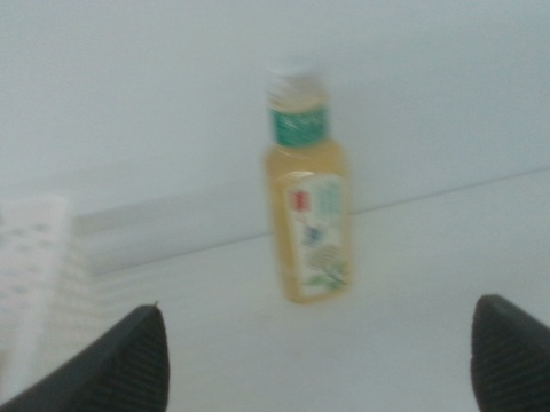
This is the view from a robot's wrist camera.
Printed on a clear overhead transparency and flipped over, which side of the dustbin @ <18, 258> would the tea bottle @ <308, 196> show up on, right or left? -> Left.
Would shifting the tea bottle @ <308, 196> a little to the right in the picture bring it closer to the dustbin @ <18, 258> there? -> No.
